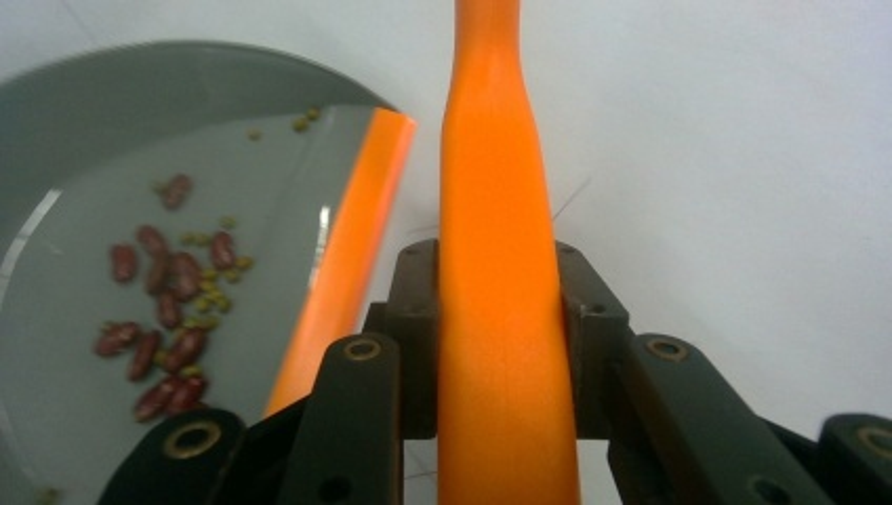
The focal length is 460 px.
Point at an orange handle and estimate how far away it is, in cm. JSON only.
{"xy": [505, 428], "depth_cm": 7.2}
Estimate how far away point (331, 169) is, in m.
0.185
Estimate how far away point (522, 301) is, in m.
0.083
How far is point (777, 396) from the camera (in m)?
0.137
